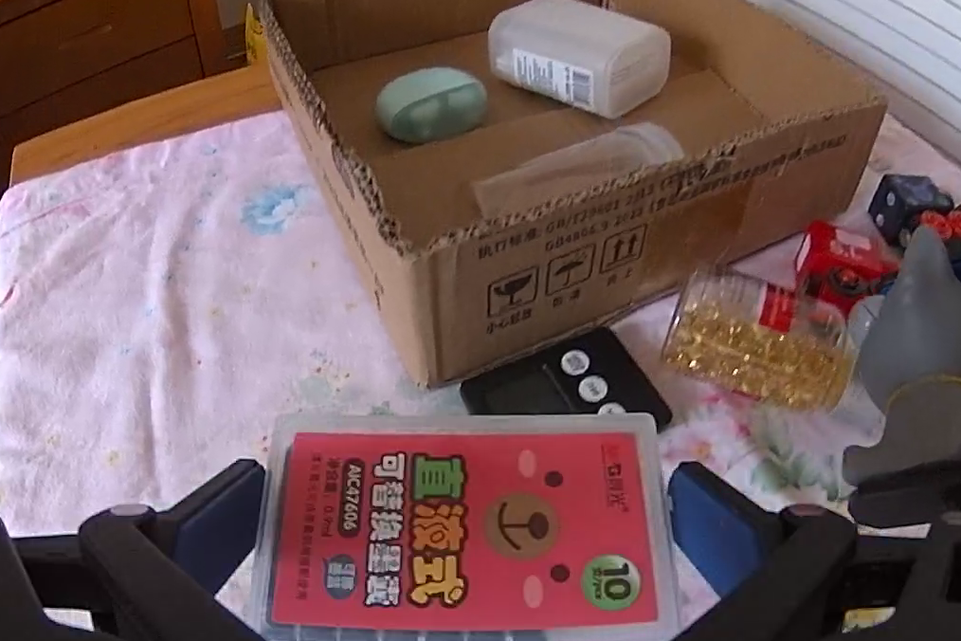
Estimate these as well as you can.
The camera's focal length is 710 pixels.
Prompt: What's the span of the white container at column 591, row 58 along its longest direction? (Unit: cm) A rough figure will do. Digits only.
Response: 10

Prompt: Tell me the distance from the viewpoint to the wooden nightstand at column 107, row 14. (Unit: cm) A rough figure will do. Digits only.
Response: 93

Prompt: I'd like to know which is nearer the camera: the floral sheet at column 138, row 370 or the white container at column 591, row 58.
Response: floral sheet

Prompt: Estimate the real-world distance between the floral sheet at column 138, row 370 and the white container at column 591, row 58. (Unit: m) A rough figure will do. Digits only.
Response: 0.26

